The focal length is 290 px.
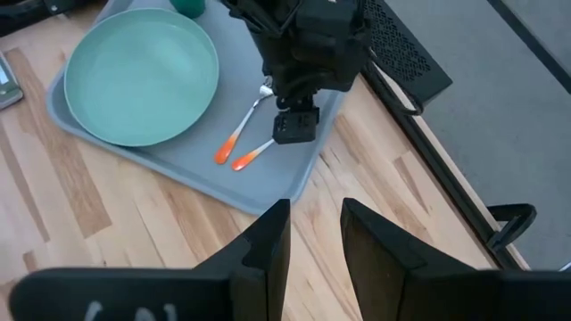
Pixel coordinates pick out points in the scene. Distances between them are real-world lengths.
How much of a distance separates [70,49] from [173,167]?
310 millimetres

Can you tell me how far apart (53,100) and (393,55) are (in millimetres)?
835

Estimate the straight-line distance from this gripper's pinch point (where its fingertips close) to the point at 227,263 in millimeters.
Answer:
54

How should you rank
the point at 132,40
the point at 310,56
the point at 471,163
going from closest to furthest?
1. the point at 310,56
2. the point at 132,40
3. the point at 471,163

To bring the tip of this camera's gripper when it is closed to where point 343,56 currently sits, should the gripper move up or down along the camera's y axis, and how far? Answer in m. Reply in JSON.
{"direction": "up", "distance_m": 0.121}

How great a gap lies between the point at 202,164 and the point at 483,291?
47.1 centimetres

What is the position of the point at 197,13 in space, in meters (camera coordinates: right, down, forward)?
(-0.169, -0.277, 0.539)

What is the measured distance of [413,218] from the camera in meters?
0.47

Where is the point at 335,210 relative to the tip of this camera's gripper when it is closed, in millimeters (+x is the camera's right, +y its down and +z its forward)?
(66, 62, 362)

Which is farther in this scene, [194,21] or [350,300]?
[194,21]

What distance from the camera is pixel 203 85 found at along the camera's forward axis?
1.681 feet

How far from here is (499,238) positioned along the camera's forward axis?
1.452ft

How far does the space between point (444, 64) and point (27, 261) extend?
5.897 ft

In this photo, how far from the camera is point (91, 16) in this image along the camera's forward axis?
54.4cm

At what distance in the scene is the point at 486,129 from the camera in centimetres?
146.0

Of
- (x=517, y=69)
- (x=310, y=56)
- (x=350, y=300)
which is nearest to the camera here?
(x=310, y=56)

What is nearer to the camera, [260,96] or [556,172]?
[260,96]

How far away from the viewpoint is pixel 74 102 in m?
0.47

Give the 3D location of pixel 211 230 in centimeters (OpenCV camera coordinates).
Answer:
(-12.1, 10.9, 45.6)

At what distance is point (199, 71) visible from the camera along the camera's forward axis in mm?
519

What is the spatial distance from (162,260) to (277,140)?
260mm

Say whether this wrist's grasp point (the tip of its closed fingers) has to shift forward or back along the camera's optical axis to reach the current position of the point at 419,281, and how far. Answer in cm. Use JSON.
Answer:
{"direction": "back", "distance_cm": 5.5}

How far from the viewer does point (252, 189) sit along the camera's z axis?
1.549ft

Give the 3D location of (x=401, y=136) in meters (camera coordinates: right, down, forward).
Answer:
(0.198, -0.043, 0.506)

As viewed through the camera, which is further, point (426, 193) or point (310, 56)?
point (426, 193)

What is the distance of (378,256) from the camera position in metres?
0.07

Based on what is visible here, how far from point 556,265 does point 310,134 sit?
160.2cm
